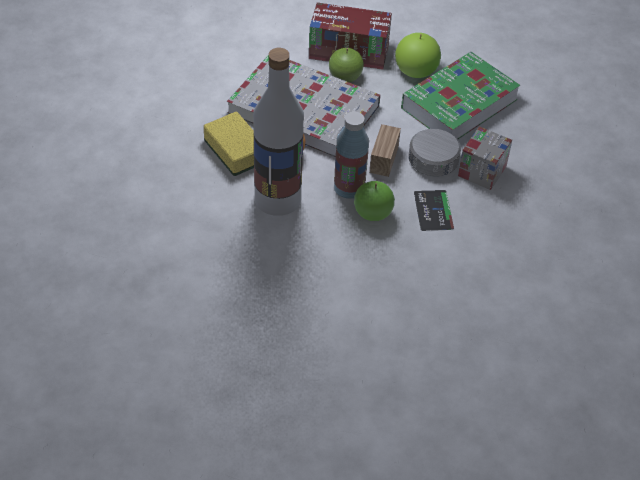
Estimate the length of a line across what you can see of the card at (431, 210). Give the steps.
True size ≈ 5.1 cm
Edge pixels: (418, 213), (449, 207)
Size in the image = sqrt((449 - 418)^2 + (213 - 207)^2) = 32 px
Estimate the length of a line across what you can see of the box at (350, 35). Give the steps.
True size ≈ 14.2 cm
Edge pixels: (309, 30), (388, 41)
Size in the image = sqrt((388 - 309)^2 + (41 - 30)^2) = 80 px
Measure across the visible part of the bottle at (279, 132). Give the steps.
True size ≈ 7.3 cm
Edge pixels: (253, 132), (302, 132)
Size in the image = 302 - 253 = 49 px
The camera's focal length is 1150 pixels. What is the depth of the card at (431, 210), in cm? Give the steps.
Depth = focal length * true size / size in the image = 1150 * 5.1 / 32 = 183.3 cm
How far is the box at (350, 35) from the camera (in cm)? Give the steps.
Depth = focal length * true size / size in the image = 1150 * 14.2 / 80 = 204.1 cm
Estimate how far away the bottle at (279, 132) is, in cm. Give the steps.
Depth = focal length * true size / size in the image = 1150 * 7.3 / 49 = 171.3 cm
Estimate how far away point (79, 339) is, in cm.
167.4
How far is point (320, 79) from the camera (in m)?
2.02
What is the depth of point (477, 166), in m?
1.87
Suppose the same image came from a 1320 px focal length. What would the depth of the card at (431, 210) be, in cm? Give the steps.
Depth = focal length * true size / size in the image = 1320 * 5.1 / 32 = 210.4 cm
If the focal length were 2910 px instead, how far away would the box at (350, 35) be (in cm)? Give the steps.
Depth = focal length * true size / size in the image = 2910 * 14.2 / 80 = 516.5 cm
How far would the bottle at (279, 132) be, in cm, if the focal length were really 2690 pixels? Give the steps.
Depth = focal length * true size / size in the image = 2690 * 7.3 / 49 = 400.8 cm
